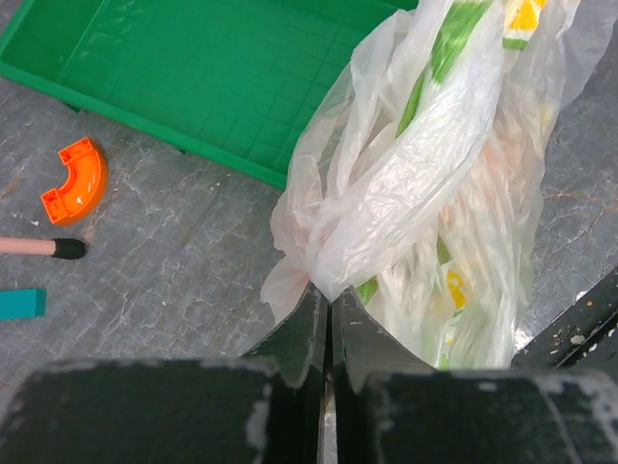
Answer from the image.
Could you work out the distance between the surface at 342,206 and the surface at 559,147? 0.337 metres.
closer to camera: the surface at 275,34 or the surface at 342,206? The surface at 342,206.
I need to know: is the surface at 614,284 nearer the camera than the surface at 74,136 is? Yep.
